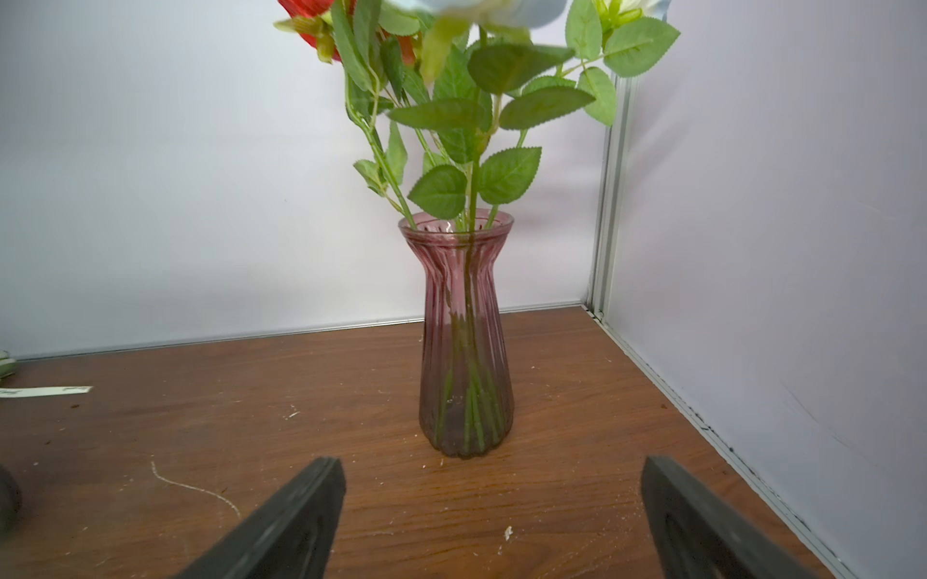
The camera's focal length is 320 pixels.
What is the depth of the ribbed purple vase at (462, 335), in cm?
29.6
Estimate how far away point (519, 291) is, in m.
0.615
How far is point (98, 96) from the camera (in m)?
0.433
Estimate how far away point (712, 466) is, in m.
0.322
